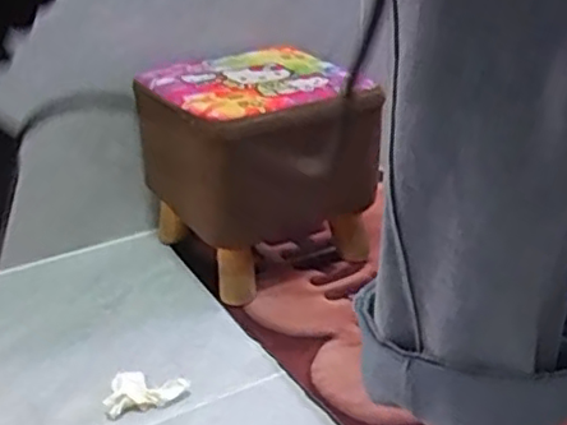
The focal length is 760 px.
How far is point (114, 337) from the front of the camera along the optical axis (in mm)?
896

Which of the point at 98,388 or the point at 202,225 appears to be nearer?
the point at 98,388

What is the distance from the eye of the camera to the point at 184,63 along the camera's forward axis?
3.285 ft

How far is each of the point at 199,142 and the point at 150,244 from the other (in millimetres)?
256

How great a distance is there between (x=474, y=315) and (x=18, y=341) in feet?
1.988

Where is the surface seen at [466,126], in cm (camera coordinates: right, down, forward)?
(10.0, -4.6, 41.4)

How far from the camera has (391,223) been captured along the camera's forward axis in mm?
473

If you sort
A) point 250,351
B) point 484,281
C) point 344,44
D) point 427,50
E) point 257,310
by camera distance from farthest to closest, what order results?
point 344,44 → point 257,310 → point 250,351 → point 484,281 → point 427,50

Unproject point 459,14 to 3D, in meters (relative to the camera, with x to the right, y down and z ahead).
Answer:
(0.092, -0.103, 0.398)

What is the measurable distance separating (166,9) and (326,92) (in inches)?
9.47

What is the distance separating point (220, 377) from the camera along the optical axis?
0.822 m

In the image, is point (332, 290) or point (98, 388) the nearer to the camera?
point (98, 388)

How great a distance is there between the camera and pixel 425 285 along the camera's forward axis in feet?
1.578

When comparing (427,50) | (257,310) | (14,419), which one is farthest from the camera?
(257,310)

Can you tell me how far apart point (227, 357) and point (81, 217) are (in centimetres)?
30.6

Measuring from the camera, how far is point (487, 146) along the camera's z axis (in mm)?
416

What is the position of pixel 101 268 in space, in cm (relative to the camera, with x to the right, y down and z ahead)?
(-24.7, 7.6, 102.6)

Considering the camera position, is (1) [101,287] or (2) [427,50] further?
(1) [101,287]

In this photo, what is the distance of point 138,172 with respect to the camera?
3.583ft

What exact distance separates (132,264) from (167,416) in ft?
1.073

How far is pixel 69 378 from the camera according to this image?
32.52 inches

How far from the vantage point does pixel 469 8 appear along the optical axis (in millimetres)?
398
